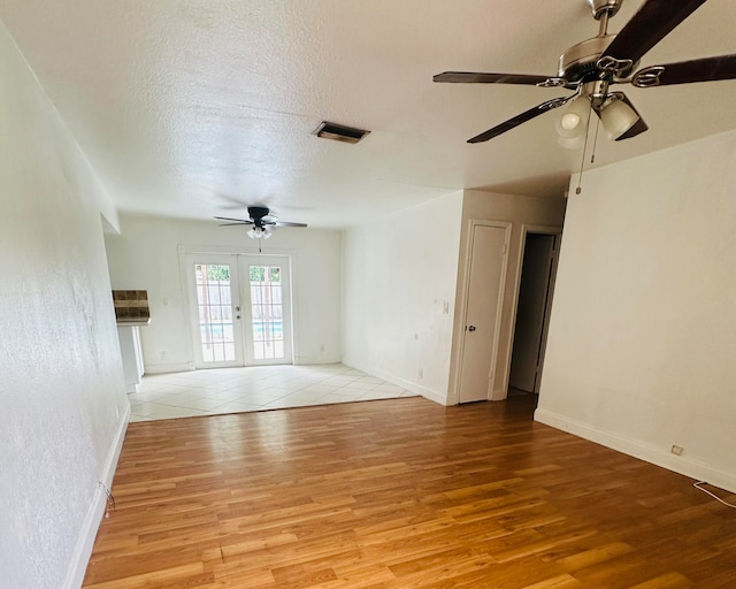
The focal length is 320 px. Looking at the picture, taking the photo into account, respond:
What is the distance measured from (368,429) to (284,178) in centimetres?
256

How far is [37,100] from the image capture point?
1525 mm

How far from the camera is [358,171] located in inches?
111

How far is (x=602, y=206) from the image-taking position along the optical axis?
2822mm

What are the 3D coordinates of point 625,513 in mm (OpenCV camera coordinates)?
(1632, 1391, 2008)

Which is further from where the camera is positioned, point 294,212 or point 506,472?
point 294,212

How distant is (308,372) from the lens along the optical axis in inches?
215

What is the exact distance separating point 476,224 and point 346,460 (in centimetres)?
273

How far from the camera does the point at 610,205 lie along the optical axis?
2.77m

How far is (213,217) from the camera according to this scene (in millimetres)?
4801

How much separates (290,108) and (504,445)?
10.2 ft

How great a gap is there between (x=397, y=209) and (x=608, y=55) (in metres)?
3.46

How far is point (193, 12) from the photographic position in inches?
43.7

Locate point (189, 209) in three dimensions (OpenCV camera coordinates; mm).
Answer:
(-2406, -1137, 4254)

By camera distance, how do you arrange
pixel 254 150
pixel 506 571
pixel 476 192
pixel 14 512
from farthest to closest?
pixel 476 192 → pixel 254 150 → pixel 506 571 → pixel 14 512

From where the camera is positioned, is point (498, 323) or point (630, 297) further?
point (498, 323)

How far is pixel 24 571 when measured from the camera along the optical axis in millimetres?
1046

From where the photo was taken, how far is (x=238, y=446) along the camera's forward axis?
2.75 metres

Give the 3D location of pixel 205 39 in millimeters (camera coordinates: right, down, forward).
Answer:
(-640, -1002, 1243)

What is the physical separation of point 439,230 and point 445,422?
85.1 inches

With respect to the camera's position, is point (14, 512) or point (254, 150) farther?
point (254, 150)

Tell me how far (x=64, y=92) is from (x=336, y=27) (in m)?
1.49

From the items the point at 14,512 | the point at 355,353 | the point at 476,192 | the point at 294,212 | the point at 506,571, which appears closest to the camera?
the point at 14,512
